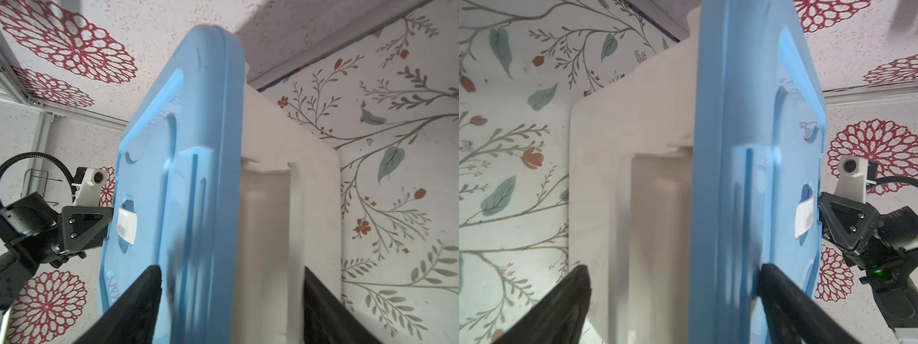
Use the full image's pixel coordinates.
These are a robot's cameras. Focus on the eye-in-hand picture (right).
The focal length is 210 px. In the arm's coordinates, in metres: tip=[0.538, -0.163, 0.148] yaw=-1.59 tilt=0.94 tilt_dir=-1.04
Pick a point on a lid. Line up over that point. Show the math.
Lid: pixel (735, 103)
Spot straight below the gripper: (675, 277)
Error right in the picture ≈ -0.003 m
Error up in the picture ≈ 0.069 m
Picture right, in the arm's axes = (cos(yaw), sin(yaw)) = (cos(-1.59), sin(-1.59)) = (-0.019, -1.000)
Picture up, in the arm's axes = (-sin(yaw), cos(yaw)) = (1.000, -0.019)
Move = error right · picture right + error up · picture up = -0.003 · (-0.019, -1.000) + 0.069 · (1.000, -0.019) = (0.069, 0.002) m
Target = tip + move = (0.538, -0.163) + (0.069, 0.002) = (0.607, -0.161) m
Length of the move = √(0.069² + 0.002²) = 0.069 m
Already lined up (within 0.02 m)? 0.069 ≥ 0.02, so no
